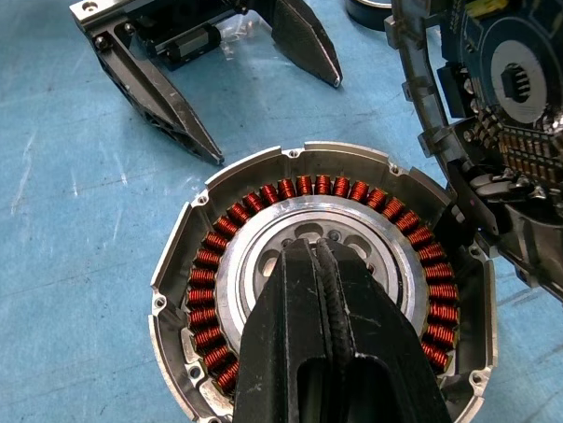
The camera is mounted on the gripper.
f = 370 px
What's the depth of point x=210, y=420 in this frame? 9.1 cm.
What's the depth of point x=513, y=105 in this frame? 7.7 cm.
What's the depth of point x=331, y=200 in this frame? 12.4 cm.
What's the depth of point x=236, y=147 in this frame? 17.3 cm.
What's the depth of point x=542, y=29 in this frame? 6.2 cm.
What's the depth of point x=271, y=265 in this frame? 11.9 cm.
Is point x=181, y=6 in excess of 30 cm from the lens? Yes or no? No.
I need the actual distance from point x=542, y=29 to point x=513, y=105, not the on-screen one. 1.8 cm.
